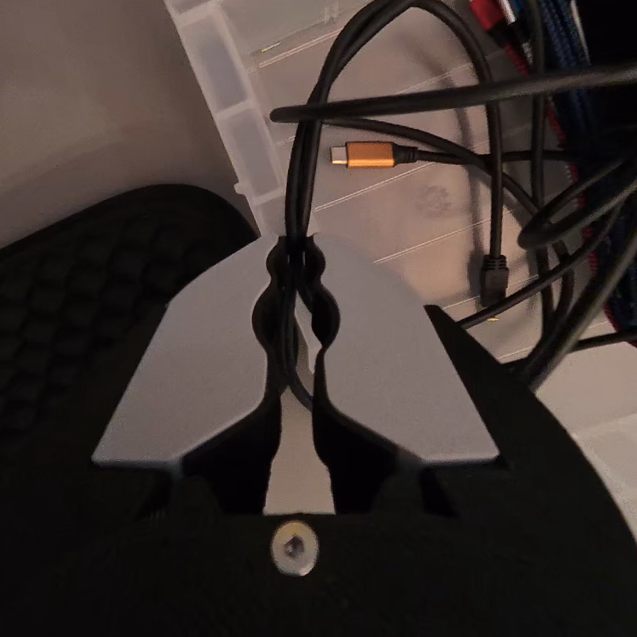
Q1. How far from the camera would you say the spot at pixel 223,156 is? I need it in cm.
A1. 18.1 centimeters

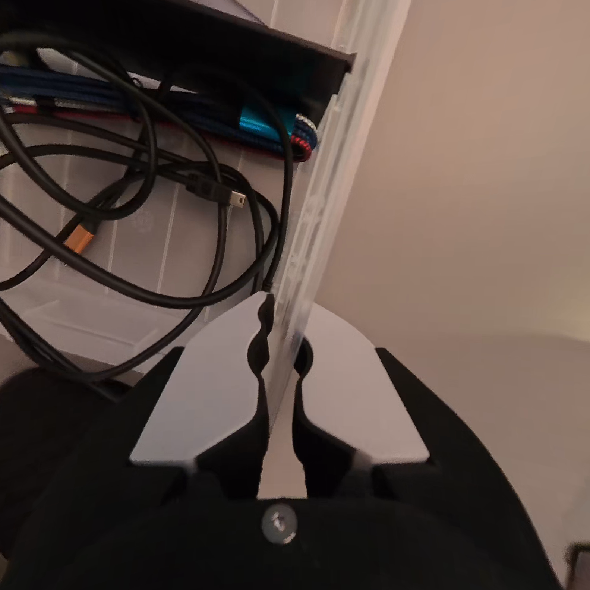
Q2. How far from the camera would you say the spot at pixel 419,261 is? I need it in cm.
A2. 19.6 centimeters

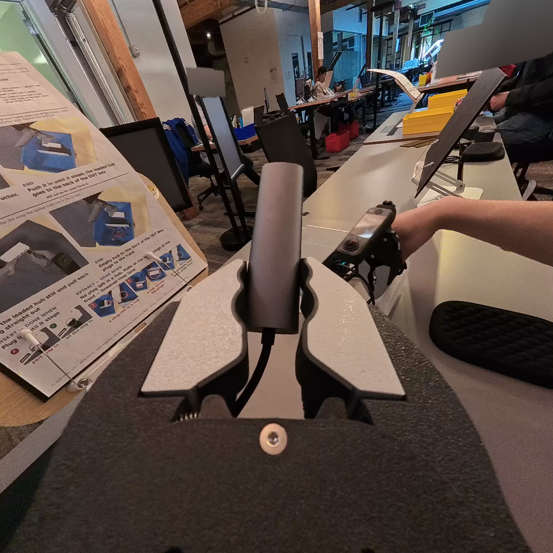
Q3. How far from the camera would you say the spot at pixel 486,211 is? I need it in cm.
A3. 35.8 centimeters

